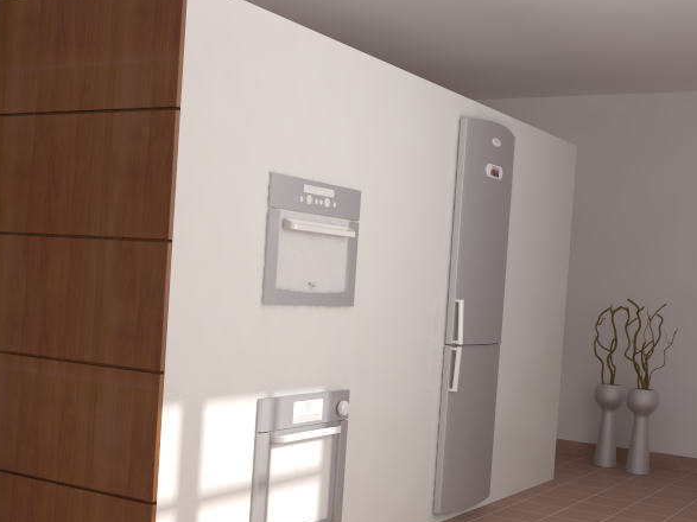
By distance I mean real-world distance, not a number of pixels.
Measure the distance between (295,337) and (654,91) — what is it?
14.0 feet

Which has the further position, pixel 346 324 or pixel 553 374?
pixel 553 374

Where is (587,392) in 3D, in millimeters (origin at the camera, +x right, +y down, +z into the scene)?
(1647, 908, 7301)

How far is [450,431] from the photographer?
489 centimetres

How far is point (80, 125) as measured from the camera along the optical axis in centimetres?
337

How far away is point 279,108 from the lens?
143 inches

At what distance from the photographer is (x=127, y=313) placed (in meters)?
3.24

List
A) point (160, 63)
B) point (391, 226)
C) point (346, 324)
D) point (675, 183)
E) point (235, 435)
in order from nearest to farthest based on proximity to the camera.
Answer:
1. point (160, 63)
2. point (235, 435)
3. point (346, 324)
4. point (391, 226)
5. point (675, 183)

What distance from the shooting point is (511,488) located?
5.72 metres

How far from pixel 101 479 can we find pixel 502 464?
9.40ft

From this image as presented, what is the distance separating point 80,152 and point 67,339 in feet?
1.98

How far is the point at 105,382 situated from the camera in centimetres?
327

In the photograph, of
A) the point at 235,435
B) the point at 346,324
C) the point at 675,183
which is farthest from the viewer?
the point at 675,183

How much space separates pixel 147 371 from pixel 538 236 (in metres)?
3.18

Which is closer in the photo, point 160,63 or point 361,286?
point 160,63

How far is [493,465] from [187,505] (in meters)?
2.55

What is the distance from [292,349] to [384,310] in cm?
69

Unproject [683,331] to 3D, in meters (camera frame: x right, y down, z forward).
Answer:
(2.20, 0.47, 7.00)

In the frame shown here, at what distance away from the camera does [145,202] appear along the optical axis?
10.6 ft

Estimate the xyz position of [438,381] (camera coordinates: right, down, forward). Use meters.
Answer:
(0.42, 0.56, 4.86)

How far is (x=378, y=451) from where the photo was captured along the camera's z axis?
4383mm

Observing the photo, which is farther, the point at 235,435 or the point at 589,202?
the point at 589,202

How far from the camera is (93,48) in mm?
3357
